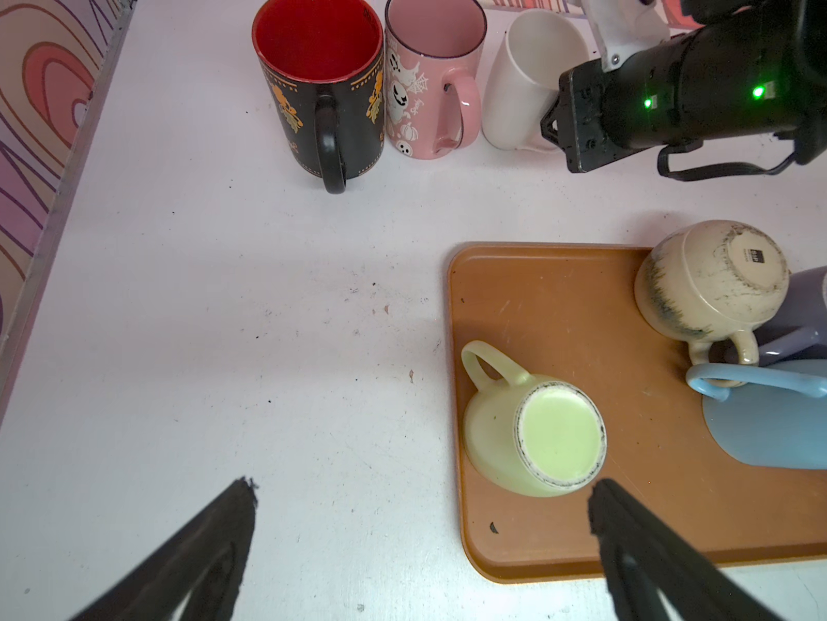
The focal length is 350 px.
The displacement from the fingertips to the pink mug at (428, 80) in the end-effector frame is 6 millimeters to the right, 114 millimeters up and 277 millimeters forward.
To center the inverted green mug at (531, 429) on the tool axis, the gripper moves 66 millimeters to the right and 68 millimeters down.
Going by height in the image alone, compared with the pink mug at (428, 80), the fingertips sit lower.
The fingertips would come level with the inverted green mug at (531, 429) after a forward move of 92 millimeters.
